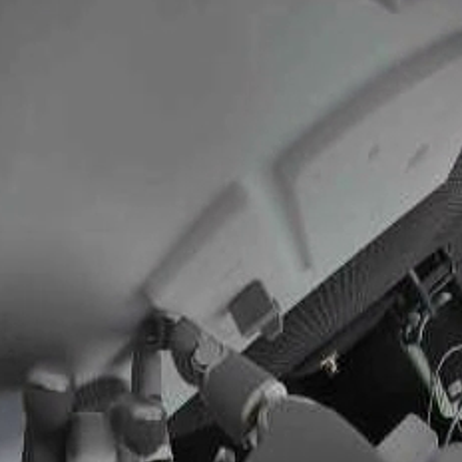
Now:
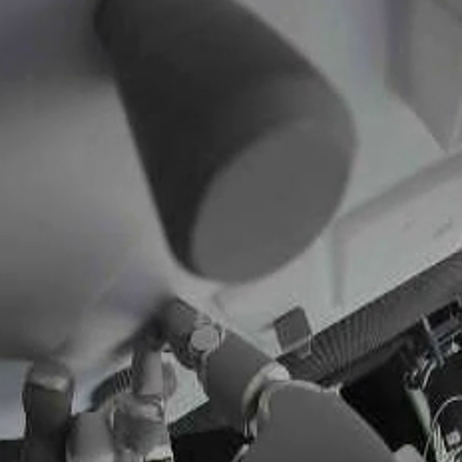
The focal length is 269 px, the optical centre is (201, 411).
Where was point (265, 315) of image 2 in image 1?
[217, 298]
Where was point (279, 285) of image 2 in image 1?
[219, 258]
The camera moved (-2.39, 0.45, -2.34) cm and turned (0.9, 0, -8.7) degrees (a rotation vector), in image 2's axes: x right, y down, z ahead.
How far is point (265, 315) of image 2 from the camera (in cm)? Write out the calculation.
Same point in image 1: (217, 298)
Lens distortion: too large to triangulate
Depth ≈ 14.7 cm
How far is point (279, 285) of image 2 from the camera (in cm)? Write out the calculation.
Same point in image 1: (219, 258)
Lens distortion: too large to triangulate
Depth ≈ 12.2 cm
